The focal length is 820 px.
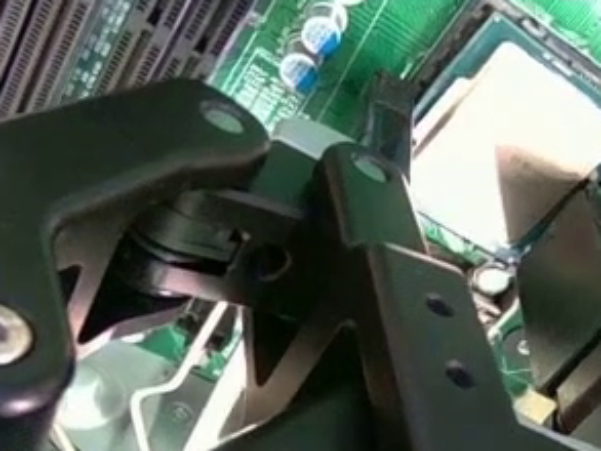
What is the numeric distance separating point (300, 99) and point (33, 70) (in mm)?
44

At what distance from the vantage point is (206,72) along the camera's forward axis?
0.143 meters

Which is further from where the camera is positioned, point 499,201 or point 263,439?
point 499,201

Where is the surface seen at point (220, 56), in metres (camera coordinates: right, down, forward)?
(-0.013, -0.028, 0.142)

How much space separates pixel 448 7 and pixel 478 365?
0.074 m

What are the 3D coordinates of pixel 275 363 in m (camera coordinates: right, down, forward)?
(-0.003, 0.019, 0.112)

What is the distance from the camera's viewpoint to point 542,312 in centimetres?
14.1

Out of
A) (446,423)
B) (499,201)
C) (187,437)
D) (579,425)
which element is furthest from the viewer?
(187,437)

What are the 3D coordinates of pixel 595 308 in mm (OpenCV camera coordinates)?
(47, 13, 125)

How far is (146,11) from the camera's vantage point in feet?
0.455

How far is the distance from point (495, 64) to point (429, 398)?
77mm

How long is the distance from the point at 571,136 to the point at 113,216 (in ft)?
0.278

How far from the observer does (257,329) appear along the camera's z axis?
117 millimetres

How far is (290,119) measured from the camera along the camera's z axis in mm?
139

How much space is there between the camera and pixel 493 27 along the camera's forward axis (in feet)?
0.440

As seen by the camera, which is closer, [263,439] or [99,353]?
[263,439]

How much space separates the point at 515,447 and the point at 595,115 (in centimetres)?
8.3

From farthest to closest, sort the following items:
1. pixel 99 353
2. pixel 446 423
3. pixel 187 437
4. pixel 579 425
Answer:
pixel 99 353 > pixel 187 437 > pixel 579 425 > pixel 446 423

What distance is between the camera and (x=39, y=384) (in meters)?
0.067

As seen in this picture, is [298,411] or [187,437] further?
[187,437]

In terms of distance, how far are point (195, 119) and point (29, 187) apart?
2.9 centimetres

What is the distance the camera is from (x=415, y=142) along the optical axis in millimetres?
146

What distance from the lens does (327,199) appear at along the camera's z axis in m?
0.109
